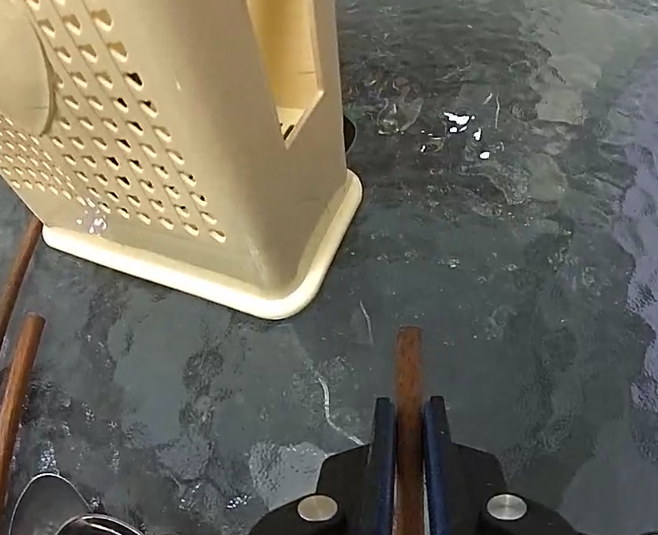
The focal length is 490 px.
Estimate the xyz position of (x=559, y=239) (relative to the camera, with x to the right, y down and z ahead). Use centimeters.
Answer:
(7.9, -1.0, 15.6)

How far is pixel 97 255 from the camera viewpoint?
6.95 inches

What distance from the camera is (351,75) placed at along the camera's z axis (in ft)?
0.739

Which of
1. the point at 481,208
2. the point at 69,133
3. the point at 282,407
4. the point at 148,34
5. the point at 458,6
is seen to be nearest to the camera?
the point at 148,34

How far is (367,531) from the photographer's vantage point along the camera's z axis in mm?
71

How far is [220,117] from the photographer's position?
9.7cm

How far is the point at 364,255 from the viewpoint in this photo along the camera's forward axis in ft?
0.538

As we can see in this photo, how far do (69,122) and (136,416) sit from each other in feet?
0.295

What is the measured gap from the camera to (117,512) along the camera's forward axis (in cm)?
12.7

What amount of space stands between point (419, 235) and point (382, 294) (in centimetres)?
2.6

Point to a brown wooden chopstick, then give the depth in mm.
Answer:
[407, 358], 135 mm

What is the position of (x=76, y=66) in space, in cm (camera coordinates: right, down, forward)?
(-5.4, -4.1, 8.7)

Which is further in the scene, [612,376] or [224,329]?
[224,329]

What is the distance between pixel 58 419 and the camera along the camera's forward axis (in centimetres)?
14.8

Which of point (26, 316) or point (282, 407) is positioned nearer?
point (282, 407)

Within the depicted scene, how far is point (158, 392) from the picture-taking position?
14.8 cm

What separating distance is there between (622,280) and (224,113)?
13.2cm

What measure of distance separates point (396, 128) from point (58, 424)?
0.567 ft
